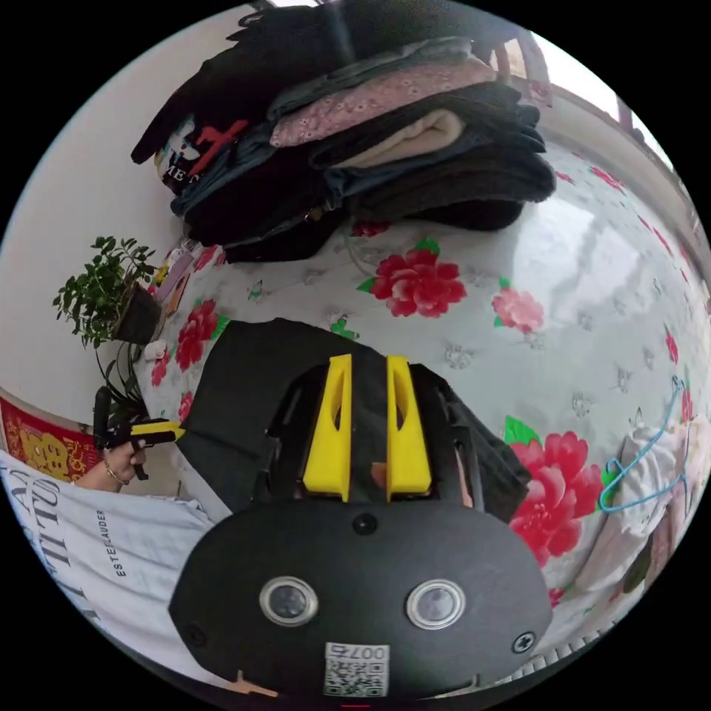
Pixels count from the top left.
The spot at [236, 344] has a depth from the camera of 35 cm.
From the lens, the spot at [455, 294] is about 27 cm away.
Of the spot at [207, 333] and the spot at [501, 261], the more distant from the viewpoint is the spot at [207, 333].
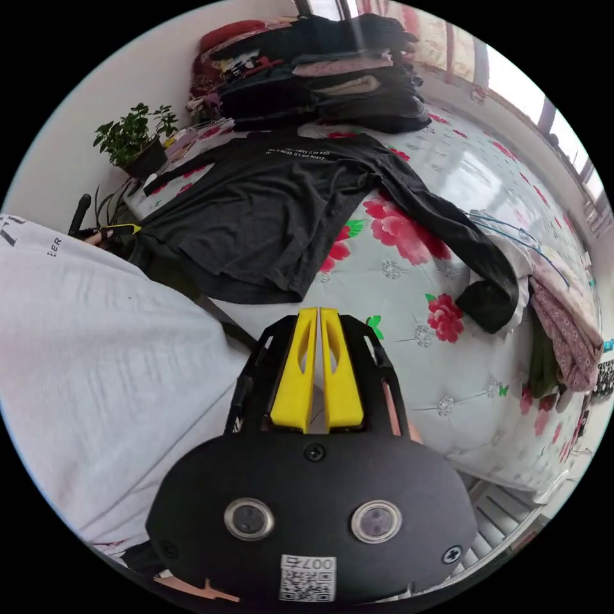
The spot at [449, 357] has a depth from the camera of 22 cm.
From the lens, the spot at [301, 251] is about 28 cm away.
Of the spot at [416, 355] and the spot at [346, 160], the more distant from the viewpoint is the spot at [346, 160].
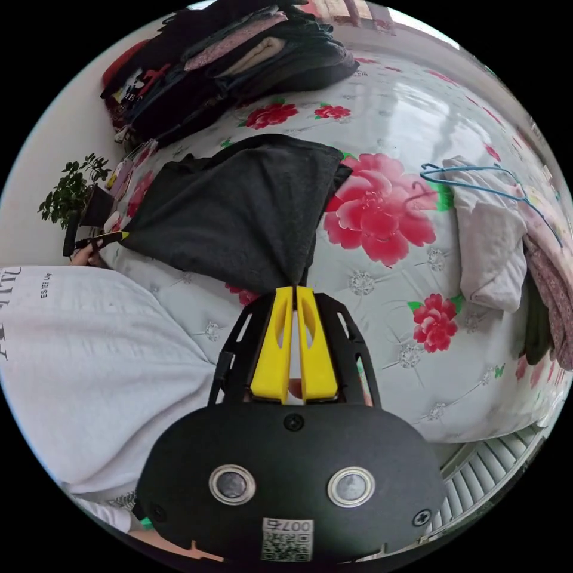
The spot at [403, 161] has a depth from the camera of 19 cm.
From the lens, the spot at [239, 253] is about 22 cm away.
Of the spot at [219, 175] and the spot at [259, 399], the more distant from the viewpoint is the spot at [219, 175].
